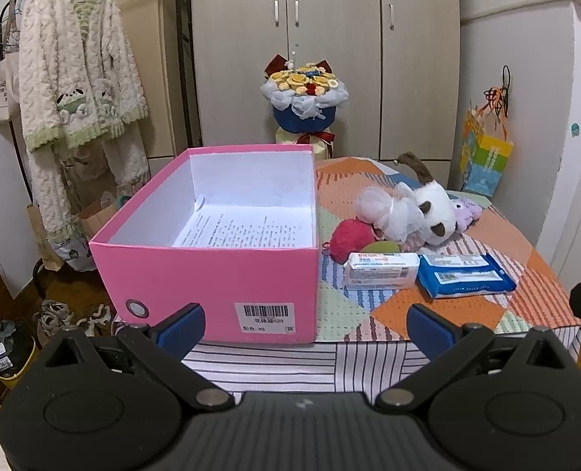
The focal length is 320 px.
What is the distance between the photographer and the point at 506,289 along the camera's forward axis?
0.307 metres

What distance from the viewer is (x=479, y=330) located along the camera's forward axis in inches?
3.26

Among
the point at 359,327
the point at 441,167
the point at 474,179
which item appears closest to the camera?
the point at 359,327

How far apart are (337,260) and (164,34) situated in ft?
4.011

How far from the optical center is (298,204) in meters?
0.511

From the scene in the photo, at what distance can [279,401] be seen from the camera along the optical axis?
0.059m

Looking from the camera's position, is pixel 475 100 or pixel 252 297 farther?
pixel 475 100

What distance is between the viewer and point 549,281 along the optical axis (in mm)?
326

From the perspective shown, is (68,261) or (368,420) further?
(68,261)

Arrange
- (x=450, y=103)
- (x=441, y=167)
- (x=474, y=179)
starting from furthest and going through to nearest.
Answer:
1. (x=441, y=167)
2. (x=450, y=103)
3. (x=474, y=179)

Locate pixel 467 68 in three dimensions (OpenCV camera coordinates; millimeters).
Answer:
(717, -684, 1006)

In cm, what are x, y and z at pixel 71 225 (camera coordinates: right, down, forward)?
(-78.2, -3.3, 92.7)

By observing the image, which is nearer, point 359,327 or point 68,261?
point 359,327

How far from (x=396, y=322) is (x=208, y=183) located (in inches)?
14.24

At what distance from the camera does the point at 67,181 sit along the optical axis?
1271 millimetres

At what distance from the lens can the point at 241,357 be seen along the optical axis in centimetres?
28.8

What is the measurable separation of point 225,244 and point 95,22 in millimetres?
1069

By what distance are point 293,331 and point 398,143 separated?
1.113 meters

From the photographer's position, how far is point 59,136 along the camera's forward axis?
741 mm

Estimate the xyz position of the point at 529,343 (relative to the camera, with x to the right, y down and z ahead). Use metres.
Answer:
(0.070, 0.032, 0.069)

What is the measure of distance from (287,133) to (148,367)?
984 mm

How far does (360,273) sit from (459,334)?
0.778ft

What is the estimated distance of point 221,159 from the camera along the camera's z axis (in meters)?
0.481
